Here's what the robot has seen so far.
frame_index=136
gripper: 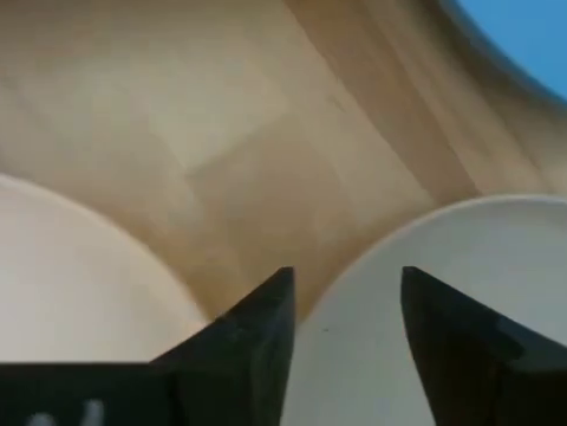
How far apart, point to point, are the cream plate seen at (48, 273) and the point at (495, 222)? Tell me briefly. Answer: Around 6.2 inches.
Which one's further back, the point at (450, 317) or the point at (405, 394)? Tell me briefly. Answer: It would be the point at (405, 394).
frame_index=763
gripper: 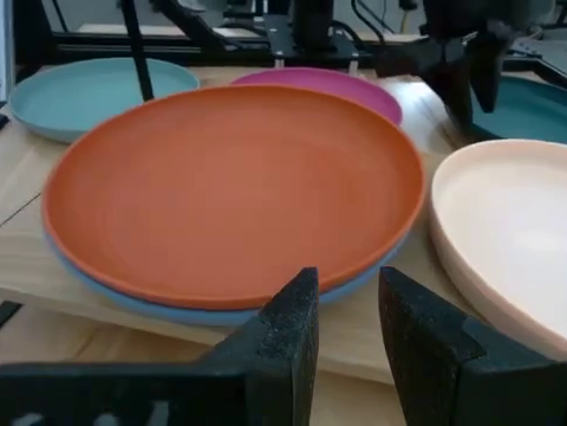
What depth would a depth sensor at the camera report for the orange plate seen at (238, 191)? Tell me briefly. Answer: That's 9.3 inches.
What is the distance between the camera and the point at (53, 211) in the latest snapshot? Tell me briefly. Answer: That's 7.2 inches.
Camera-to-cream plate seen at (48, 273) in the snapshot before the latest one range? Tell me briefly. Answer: Looks like 5.1 inches.
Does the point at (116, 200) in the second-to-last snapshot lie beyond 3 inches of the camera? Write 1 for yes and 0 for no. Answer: 1
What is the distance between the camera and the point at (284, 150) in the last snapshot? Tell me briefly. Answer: I'd say 10.2 inches.
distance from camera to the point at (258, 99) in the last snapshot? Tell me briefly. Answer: Approximately 10.8 inches.
